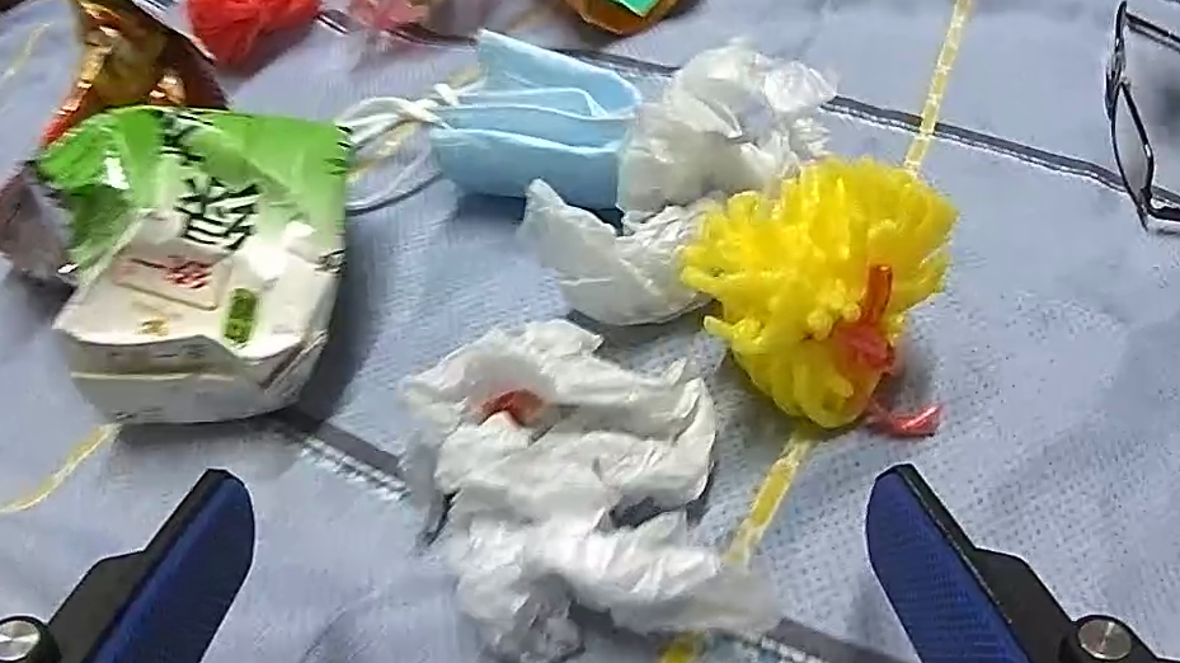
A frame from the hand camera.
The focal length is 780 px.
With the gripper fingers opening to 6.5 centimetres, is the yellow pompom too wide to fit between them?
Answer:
nope
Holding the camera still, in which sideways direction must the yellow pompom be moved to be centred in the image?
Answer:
left
